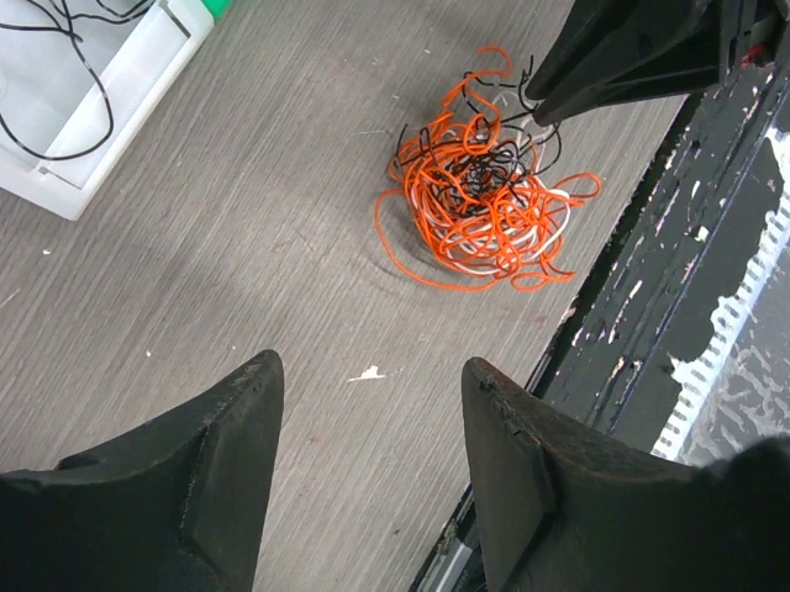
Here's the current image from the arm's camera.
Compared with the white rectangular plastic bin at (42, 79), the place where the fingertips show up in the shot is lower.
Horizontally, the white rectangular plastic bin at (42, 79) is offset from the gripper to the left.
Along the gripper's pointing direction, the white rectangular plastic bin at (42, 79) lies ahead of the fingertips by 17.2 centimetres.
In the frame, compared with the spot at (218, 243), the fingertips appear lower.
